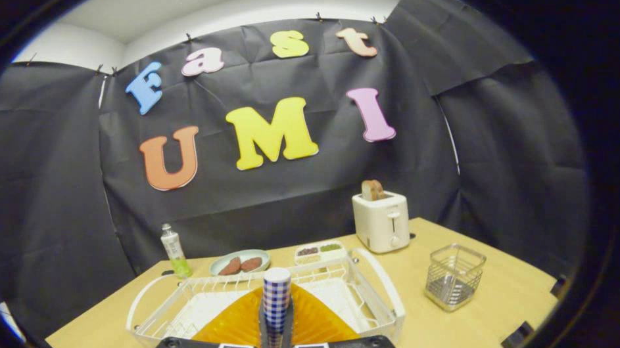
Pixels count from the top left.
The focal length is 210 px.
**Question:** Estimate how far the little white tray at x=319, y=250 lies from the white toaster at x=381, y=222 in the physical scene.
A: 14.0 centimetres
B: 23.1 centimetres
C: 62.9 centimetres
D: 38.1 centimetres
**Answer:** B

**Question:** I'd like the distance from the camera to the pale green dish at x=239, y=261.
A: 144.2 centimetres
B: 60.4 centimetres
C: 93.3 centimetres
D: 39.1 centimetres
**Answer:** B

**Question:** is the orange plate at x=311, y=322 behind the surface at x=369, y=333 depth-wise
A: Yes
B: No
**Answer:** B

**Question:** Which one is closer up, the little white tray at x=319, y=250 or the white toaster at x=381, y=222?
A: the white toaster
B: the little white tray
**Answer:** A

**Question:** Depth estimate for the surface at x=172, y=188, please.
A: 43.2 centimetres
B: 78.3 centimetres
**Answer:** B

